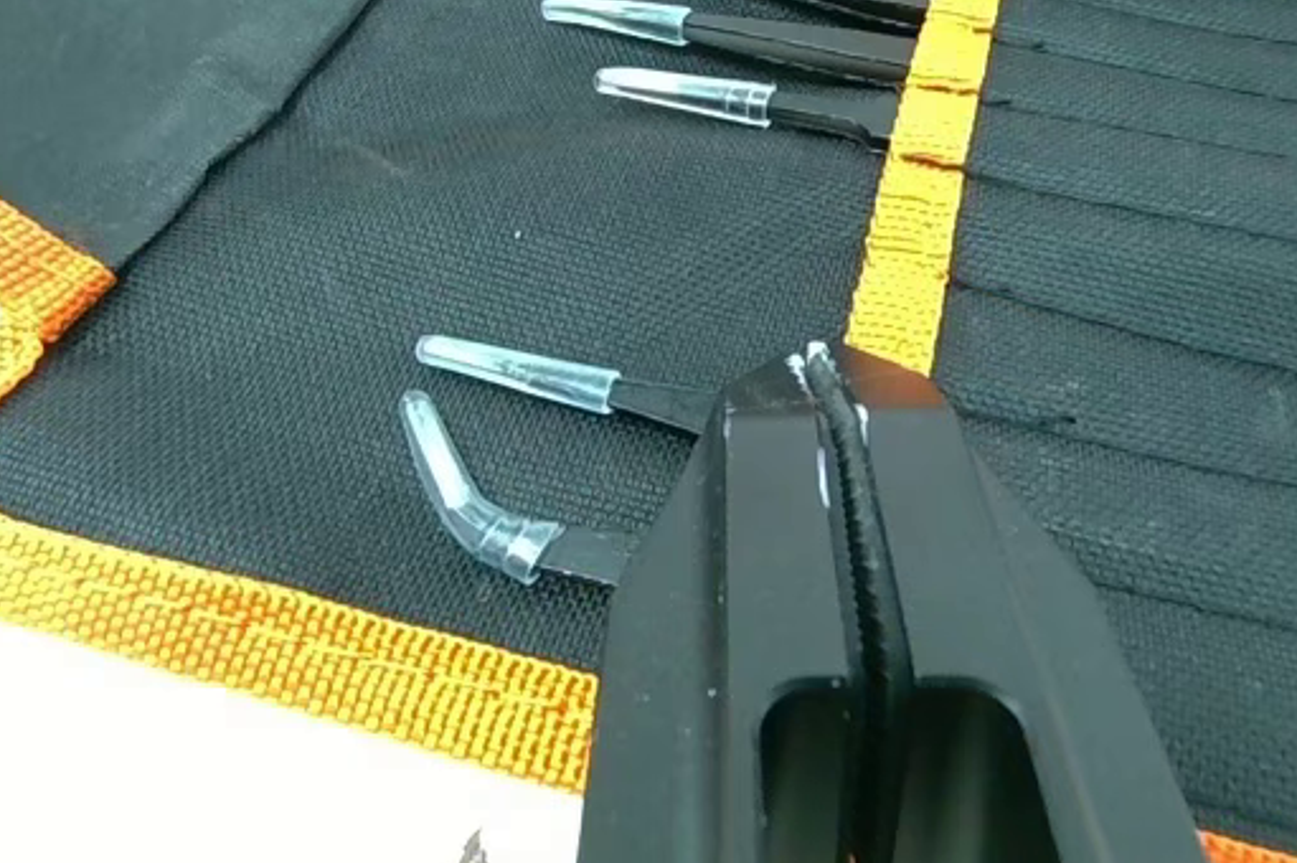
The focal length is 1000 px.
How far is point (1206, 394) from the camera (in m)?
0.109
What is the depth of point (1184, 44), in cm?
14.3
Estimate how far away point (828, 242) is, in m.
0.123
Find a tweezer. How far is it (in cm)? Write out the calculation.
Position in the image: (851, 54)
Endpoints: (541, 9), (910, 62)
Apparent size = sqrt((910 - 541)^2 + (62 - 9)^2) = 373 px
Real size: about 5.6 cm
Depth = focal length * real size / apparent size = 1000 * 5.6 / 373 = 15.0 cm
